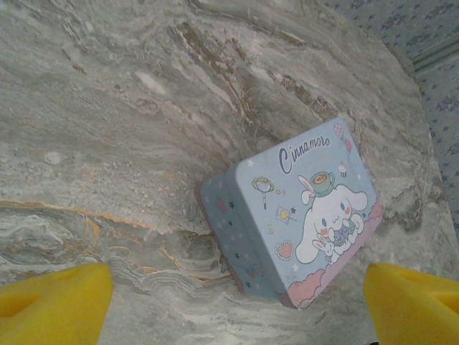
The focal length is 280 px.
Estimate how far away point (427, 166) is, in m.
0.605
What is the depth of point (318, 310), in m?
0.330
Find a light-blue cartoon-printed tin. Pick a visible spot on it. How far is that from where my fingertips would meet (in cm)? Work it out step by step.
Where the fingertips would meet: pixel (236, 279), depth ≈ 9.3 cm
Light-blue cartoon-printed tin: pixel (294, 210), depth ≈ 24.0 cm
Forward = object depth − fingertip depth = 24.0 − 9.3 = 14.7 cm
Right of the fingertips ≈ 5.1 cm
Down from the fingertips ≈ -0.3 cm
Distance = √(forward² + right² + down²) = √(14.7² + 5.1² + (-0.3)²) = 15.6 cm
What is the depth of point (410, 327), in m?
0.070
